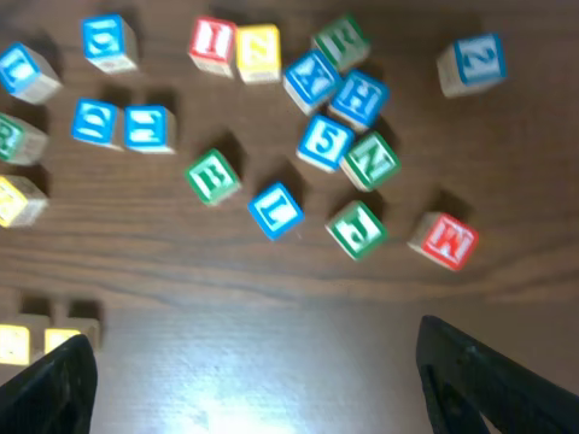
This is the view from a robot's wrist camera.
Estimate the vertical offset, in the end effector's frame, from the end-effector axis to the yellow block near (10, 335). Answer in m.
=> down by 0.142 metres
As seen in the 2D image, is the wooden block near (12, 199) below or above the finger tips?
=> above
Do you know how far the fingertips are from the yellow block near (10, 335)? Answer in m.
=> approx. 0.286 metres
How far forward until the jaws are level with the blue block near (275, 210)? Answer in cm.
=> approx. 18.5 centimetres
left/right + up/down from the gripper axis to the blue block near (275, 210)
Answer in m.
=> right by 0.022 metres and down by 0.042 metres
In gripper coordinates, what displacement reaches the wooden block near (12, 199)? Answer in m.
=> left by 0.181 metres, down by 0.043 metres and forward by 0.207 metres
